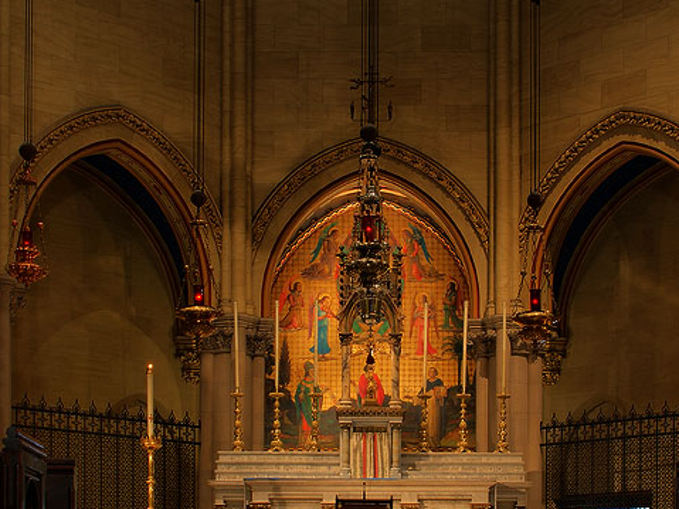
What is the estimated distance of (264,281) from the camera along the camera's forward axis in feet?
69.8

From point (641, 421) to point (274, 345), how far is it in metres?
5.20

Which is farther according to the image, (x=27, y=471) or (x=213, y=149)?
(x=213, y=149)

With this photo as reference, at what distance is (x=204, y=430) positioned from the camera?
67.0ft

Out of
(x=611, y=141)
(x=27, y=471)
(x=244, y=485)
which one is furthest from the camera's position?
(x=611, y=141)

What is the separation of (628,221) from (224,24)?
6389mm

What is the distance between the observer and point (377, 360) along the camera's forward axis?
20934 millimetres

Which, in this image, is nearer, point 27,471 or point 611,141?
point 27,471

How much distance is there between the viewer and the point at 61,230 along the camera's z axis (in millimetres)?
22391

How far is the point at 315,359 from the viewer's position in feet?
72.1

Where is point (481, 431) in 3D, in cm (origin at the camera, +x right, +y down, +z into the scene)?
(187, 234, 2080)

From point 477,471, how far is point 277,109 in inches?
239

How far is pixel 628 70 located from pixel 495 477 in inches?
228

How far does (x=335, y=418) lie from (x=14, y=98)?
20.1 feet

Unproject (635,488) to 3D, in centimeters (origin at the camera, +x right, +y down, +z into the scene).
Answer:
(400, 316, 2122)

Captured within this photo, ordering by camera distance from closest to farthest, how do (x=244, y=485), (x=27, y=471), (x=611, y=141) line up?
(x=27, y=471) < (x=244, y=485) < (x=611, y=141)

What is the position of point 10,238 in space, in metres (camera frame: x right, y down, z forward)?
(-4.01, -0.19, 19.44)

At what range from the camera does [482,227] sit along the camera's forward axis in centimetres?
2112

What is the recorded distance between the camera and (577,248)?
2280 cm

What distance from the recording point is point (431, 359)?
2190 cm

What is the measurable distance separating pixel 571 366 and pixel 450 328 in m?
2.19

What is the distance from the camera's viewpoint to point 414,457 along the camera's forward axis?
18.4 metres
